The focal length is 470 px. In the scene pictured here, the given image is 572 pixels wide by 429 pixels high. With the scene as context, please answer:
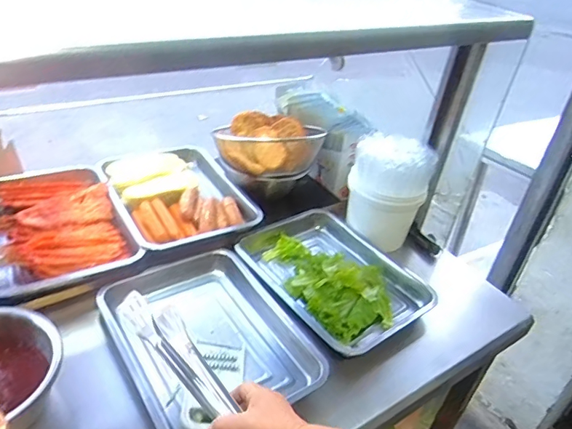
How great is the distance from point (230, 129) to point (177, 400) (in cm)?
64.2

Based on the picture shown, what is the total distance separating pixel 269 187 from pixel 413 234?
1.146 ft

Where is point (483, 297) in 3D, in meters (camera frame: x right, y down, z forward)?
(0.408, 0.172, 0.965)

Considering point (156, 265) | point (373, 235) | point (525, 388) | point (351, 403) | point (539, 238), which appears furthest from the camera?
point (525, 388)

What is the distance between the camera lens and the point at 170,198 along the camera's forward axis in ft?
3.190

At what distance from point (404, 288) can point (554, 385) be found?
931 mm

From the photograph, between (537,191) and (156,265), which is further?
(537,191)

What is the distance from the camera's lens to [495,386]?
1.638 m

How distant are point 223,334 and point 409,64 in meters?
0.663

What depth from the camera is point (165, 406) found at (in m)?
0.662

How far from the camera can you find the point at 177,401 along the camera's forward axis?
662 mm

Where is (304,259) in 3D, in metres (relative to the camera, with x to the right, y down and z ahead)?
(0.038, 0.093, 0.957)

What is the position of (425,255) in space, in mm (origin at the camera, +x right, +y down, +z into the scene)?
(318, 94, 1069)

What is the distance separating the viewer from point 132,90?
1257 mm

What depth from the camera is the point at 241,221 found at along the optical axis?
957 mm

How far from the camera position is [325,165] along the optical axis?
1127 mm

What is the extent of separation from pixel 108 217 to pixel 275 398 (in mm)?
557

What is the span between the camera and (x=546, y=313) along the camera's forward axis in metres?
1.436

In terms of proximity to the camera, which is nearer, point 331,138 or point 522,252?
point 331,138

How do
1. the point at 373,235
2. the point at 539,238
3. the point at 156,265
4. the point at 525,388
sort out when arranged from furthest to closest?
the point at 525,388, the point at 539,238, the point at 373,235, the point at 156,265

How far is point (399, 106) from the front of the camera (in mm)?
1113

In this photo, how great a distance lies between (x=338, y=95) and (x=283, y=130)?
11.02 inches

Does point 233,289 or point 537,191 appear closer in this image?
point 233,289
